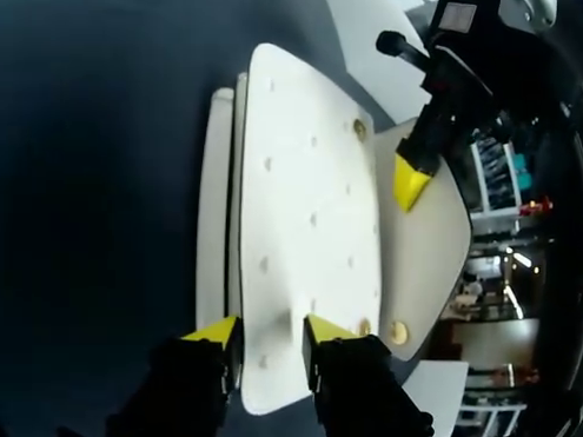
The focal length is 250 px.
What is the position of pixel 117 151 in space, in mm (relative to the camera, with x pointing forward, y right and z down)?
(111, -96, -38)

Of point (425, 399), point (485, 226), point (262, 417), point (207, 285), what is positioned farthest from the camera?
point (485, 226)

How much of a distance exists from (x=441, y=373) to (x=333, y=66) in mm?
666

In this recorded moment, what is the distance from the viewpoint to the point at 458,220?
0.136 metres

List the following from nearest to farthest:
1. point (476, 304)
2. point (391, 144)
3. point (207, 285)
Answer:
point (207, 285) → point (391, 144) → point (476, 304)

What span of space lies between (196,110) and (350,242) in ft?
0.451

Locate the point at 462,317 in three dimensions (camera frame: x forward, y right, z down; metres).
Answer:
(3.073, 2.751, 1.527)

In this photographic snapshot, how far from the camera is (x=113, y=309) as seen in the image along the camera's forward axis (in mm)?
99

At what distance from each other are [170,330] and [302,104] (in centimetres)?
15.5

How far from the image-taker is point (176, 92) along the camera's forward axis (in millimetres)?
142

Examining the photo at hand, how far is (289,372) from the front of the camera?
0.381 feet

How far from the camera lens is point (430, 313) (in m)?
0.144

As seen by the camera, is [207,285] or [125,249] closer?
[125,249]

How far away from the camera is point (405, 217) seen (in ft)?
0.593

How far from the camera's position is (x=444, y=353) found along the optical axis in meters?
2.996

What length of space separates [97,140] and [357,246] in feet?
0.571

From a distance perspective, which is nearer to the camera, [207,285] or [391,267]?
[207,285]

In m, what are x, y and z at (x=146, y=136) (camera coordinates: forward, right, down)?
(0.125, -0.085, -0.050)

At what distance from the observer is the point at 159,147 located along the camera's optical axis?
0.431ft

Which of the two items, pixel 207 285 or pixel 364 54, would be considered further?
pixel 364 54

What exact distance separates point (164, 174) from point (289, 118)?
0.261 ft

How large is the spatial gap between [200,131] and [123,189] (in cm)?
6.7

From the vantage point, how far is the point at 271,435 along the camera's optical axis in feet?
0.521
